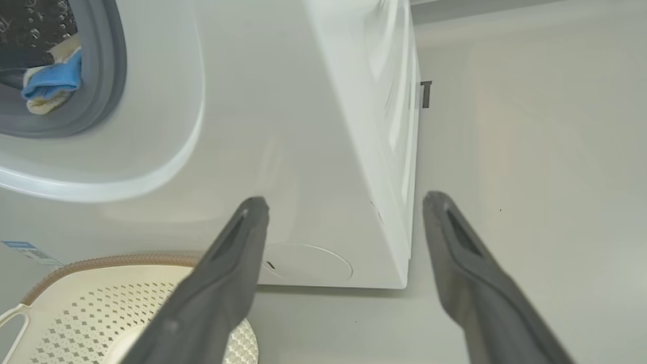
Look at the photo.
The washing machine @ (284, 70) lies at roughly 226 mm from the camera.
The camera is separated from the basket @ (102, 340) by 518 mm.
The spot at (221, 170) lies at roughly 317 mm from the camera.
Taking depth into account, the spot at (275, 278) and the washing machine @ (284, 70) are 295 mm apart.
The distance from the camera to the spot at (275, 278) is 461 mm.
